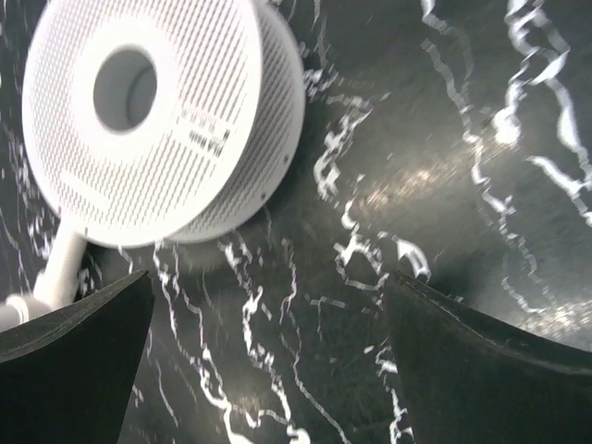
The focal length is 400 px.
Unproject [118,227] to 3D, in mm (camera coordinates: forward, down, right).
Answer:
(249, 3, -113)

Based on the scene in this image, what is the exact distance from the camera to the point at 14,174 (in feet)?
1.28

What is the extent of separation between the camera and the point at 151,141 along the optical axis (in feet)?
0.79

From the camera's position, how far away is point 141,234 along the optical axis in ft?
0.79

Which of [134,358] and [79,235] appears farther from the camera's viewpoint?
[79,235]

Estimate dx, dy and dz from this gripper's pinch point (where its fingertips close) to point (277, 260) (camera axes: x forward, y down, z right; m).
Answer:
(0.133, 0.006, -0.002)

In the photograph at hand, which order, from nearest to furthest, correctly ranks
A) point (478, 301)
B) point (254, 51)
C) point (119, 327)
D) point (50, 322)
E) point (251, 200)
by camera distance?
point (50, 322) < point (119, 327) < point (254, 51) < point (478, 301) < point (251, 200)

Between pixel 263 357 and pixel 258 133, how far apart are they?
0.513 feet

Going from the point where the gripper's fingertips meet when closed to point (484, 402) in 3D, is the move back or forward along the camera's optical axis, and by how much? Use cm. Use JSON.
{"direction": "back", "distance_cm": 6.8}

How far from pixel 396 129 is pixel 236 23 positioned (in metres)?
0.11

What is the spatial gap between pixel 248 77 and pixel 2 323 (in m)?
0.25

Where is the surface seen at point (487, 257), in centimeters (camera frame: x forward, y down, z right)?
(23.4, 2.0, 10.9)

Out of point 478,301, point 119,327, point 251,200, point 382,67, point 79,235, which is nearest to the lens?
point 119,327

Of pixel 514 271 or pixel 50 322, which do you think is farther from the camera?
pixel 514 271

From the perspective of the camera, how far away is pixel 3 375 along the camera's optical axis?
6.3 centimetres

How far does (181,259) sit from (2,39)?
1.050ft

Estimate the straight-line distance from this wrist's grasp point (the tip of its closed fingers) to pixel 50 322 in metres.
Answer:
0.07

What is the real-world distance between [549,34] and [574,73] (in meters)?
0.03

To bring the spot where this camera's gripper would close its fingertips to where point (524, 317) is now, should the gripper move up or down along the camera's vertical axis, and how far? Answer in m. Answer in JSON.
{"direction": "down", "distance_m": 0.032}

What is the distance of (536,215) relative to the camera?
22.6 centimetres

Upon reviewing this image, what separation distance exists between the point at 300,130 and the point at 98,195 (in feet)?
0.46

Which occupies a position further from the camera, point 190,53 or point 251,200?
point 251,200

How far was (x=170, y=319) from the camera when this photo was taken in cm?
31.5

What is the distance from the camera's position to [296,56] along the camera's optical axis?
27.0cm

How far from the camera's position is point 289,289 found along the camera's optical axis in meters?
0.28

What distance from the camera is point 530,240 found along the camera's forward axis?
0.23 m

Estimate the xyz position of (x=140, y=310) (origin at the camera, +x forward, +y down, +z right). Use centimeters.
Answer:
(13.0, 2.9, -5.2)
